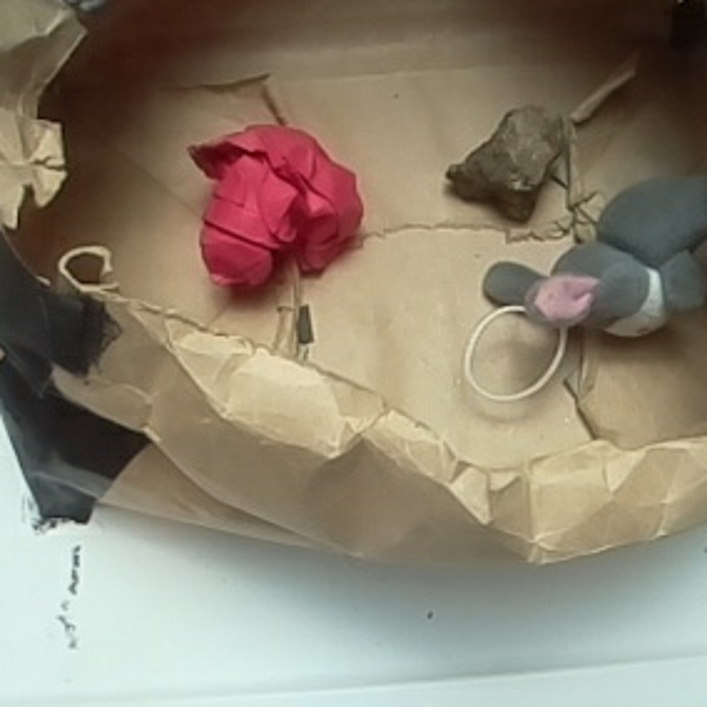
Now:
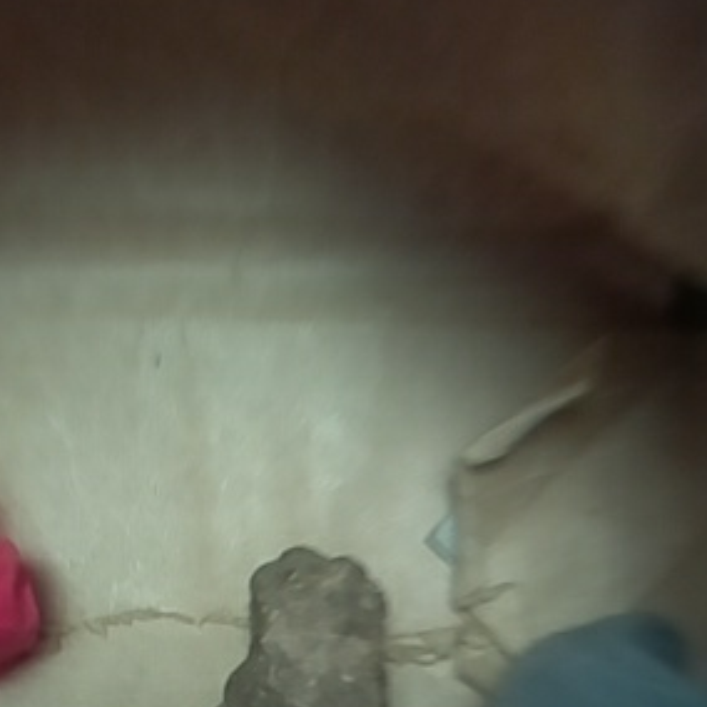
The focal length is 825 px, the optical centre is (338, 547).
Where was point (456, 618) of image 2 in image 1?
[571, 212]
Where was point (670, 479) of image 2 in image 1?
[680, 130]
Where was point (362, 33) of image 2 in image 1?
out of view
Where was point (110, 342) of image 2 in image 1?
[370, 87]
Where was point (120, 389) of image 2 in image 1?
[378, 111]
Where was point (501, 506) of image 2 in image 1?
[590, 150]
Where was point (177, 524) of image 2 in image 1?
[417, 177]
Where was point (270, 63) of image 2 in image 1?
out of view
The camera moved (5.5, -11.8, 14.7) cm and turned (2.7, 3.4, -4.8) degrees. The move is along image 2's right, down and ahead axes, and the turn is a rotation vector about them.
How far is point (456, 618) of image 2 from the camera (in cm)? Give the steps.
In image 1: (571, 212)
Lens distortion: small
With the camera's turn undone = (571, 212) rotated by (-2.7, -3.4, 4.8) degrees = (540, 279)
Parallax in y = 279 - 618 = -339 px
Pixels from centre = 279 - 547 = -268 px
Depth = (focal length * move down - pixels from centre * move ahead) / parallax = (825 * (-11.8) - (-268) * 14.7) / (-339) = (-9735 - (-3939.6)) / (-339) = -5795.4 / (-339) = 17.1 cm
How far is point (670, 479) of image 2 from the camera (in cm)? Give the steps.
In image 1: (680, 130)
Lens distortion: too large to triangulate
Estimated depth ≈ 16.5 cm
